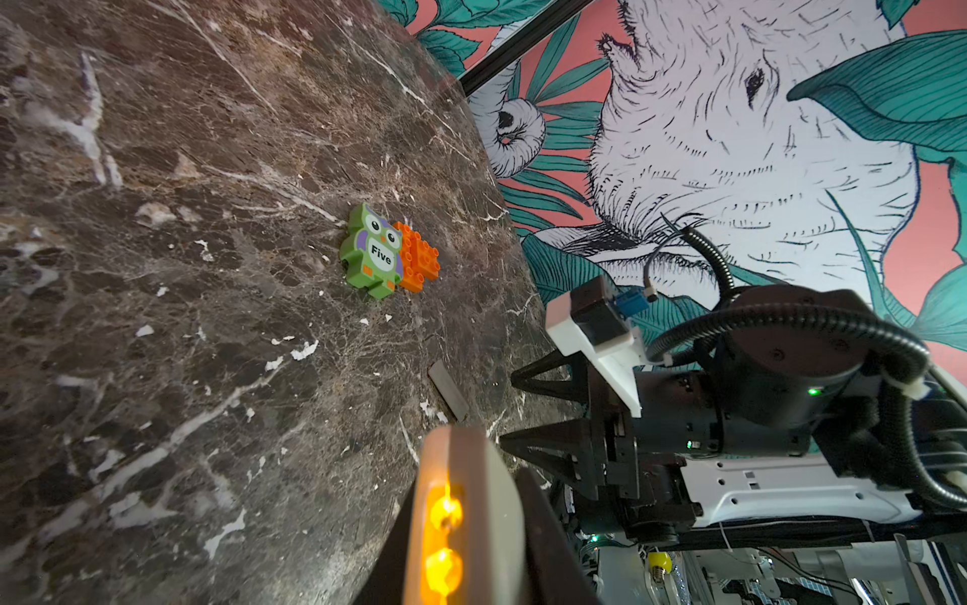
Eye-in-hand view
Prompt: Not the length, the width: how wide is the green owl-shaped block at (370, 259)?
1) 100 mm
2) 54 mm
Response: 2) 54 mm

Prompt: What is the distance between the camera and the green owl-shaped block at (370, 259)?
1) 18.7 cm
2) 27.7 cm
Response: 2) 27.7 cm

